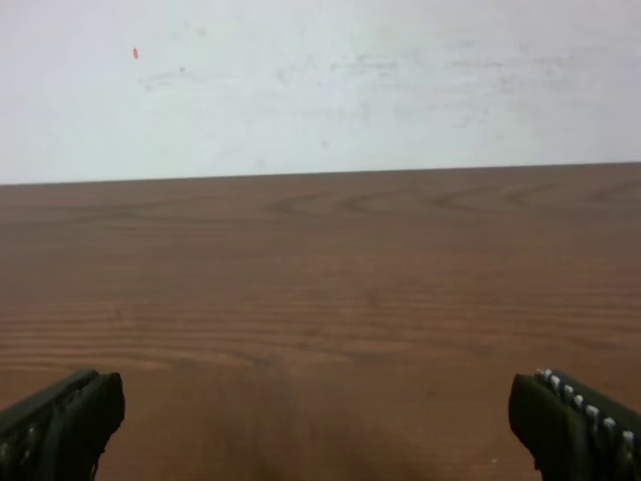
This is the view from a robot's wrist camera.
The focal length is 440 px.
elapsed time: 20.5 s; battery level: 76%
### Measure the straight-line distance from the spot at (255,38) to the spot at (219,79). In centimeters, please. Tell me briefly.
Somewhere around 6.9 centimetres.

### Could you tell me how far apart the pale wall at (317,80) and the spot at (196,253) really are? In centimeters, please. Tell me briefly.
Best guess: 27.1 centimetres.

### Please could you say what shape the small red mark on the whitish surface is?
It is a small, elongated oval.

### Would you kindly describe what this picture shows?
Two dark gripper fingers reach in from the lower corners over a bare brown wood-grain surface, with a scuffed whitish surface bearing a small red mark behind it.

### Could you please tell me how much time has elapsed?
20.5 s

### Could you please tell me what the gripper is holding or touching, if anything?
Nothing

